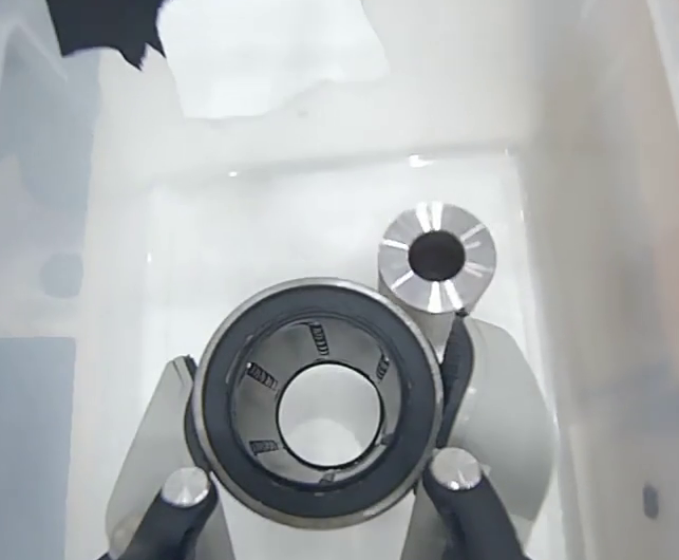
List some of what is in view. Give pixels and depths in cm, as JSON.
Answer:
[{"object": "black-faced bearing", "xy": [218, 415], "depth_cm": 10.1}, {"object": "slotted steel sleeve", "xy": [435, 271], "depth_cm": 16.5}]

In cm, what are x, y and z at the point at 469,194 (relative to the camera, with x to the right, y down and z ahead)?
(5.5, -3.7, 22.9)

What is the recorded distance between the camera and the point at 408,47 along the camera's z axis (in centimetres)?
18.4

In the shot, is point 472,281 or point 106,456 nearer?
point 472,281

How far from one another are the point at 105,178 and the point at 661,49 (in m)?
0.22

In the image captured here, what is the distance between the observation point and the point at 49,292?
0.546ft

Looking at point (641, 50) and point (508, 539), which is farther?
point (641, 50)

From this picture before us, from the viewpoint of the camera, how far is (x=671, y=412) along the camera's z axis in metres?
0.12

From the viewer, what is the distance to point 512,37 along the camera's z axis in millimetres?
182

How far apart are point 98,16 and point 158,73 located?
0.03 m

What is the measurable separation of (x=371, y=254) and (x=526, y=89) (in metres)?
0.09

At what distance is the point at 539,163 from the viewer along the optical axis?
0.729 ft

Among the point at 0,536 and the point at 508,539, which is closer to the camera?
the point at 508,539

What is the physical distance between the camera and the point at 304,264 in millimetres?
225

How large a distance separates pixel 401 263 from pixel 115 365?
5.31 inches

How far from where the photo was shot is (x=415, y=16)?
173mm

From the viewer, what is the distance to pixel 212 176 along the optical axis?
9.62 inches

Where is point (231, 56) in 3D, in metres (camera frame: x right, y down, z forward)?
(-0.038, -0.076, 0.184)
